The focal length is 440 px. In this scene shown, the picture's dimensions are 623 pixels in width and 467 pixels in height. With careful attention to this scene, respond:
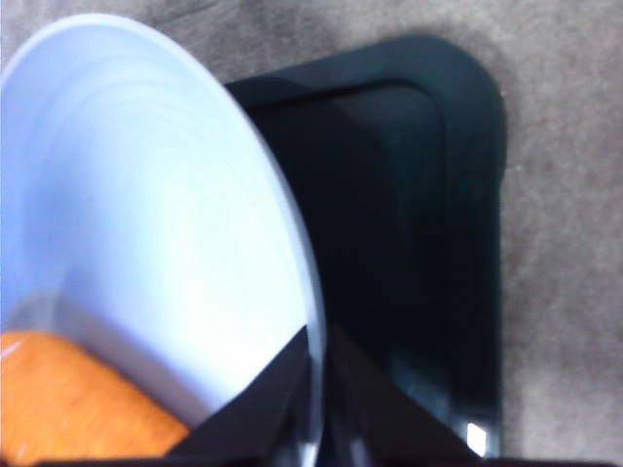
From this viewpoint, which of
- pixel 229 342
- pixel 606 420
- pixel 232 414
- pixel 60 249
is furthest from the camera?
pixel 60 249

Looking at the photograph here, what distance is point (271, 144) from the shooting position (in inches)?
5.88

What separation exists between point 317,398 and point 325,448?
0.104ft

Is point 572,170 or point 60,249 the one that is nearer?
point 572,170

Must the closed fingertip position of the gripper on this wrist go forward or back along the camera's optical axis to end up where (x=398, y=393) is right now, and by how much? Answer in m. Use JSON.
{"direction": "back", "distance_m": 0.041}

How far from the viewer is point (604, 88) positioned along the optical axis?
100 mm

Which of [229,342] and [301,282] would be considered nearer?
[301,282]

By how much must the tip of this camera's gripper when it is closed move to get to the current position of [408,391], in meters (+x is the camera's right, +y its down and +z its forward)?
(0.025, 0.017, 0.004)

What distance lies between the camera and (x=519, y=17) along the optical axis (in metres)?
0.11

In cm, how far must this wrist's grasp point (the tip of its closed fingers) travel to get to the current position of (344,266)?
2.5

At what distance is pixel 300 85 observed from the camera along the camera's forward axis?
0.14m

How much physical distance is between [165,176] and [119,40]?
0.04m

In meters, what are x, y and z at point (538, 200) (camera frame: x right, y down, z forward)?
(0.054, -0.008, 0.109)

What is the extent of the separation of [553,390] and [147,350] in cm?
13.7

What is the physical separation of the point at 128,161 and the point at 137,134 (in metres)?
0.01

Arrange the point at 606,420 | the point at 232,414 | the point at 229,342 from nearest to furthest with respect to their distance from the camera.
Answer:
the point at 232,414 < the point at 606,420 < the point at 229,342

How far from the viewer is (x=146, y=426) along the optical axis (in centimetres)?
15.6

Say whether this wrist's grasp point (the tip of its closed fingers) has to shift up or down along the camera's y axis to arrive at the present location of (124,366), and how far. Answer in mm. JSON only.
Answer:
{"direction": "down", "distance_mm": 24}

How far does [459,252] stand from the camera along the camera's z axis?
0.11 meters

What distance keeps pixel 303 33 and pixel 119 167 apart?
83 mm

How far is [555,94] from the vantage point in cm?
10.6

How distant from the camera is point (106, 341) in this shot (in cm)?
18.0

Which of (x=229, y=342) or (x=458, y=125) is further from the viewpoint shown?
(x=229, y=342)

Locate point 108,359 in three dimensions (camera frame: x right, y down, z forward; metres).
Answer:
(-0.085, 0.052, 0.179)

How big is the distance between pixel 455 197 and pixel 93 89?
0.419 ft

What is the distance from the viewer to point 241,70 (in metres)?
0.16

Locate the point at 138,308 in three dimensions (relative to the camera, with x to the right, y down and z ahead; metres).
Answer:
(-0.070, 0.030, 0.171)
